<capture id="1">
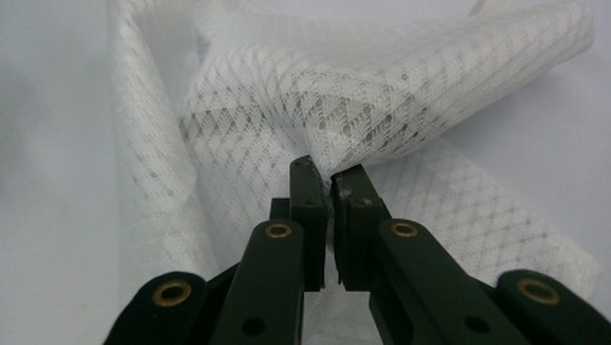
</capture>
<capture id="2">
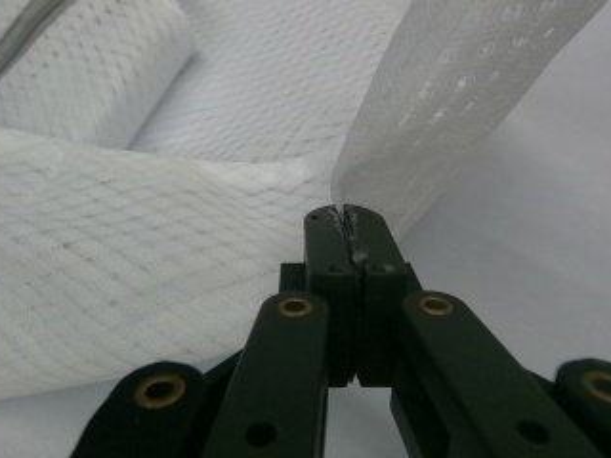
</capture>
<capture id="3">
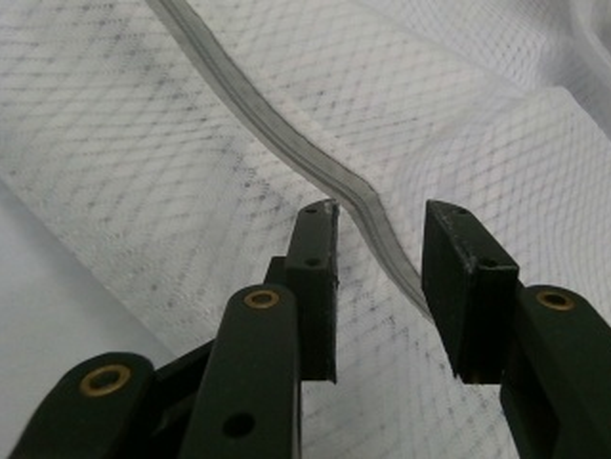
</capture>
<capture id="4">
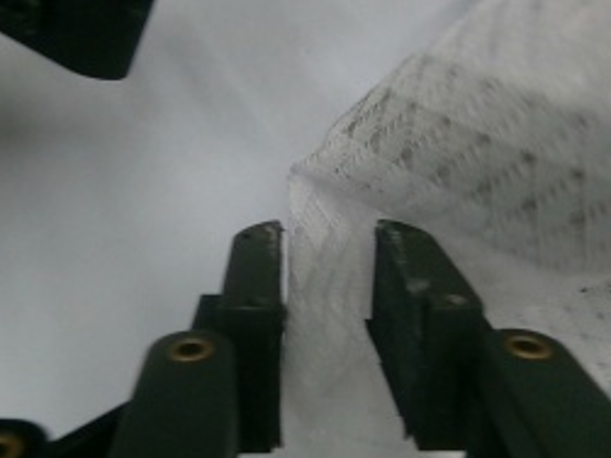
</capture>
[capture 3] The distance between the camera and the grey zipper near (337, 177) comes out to 0.138 m.
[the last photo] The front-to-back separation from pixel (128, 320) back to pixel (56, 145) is 0.049 m.
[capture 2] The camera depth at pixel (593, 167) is 0.148 m.
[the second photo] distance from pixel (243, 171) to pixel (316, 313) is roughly 0.104 m
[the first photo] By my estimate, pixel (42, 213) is 0.171 m from the camera.
